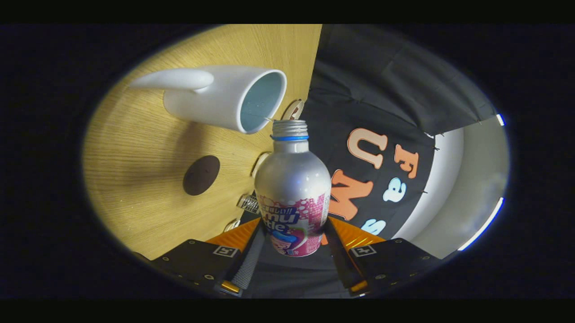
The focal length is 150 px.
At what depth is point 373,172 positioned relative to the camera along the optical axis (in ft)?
2.58

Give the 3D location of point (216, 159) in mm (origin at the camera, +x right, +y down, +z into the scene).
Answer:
(-172, -11, 301)

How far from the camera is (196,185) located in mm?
262

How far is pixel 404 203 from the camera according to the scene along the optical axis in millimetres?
725

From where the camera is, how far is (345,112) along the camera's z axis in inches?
32.37

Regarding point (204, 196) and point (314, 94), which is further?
point (314, 94)

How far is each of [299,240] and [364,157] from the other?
80.4 centimetres

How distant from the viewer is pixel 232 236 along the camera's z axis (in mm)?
101

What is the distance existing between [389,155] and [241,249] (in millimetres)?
959

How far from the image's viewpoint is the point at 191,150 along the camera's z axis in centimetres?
20.6

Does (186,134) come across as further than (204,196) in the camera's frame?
No

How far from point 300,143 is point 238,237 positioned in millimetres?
104

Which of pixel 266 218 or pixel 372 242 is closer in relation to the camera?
pixel 372 242

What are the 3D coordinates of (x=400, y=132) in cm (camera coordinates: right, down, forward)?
(74.5, -25.0, 75.2)

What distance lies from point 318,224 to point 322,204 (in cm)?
2.7

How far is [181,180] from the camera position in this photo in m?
0.21

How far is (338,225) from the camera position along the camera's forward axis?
4.78 inches

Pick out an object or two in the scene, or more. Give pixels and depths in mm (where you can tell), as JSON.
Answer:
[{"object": "silver metal bottle", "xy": [293, 188], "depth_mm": 104}, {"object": "round dark-brown coaster", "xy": [201, 175], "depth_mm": 266}, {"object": "white cup", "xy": [224, 96]}, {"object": "wooden table", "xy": [134, 179]}]
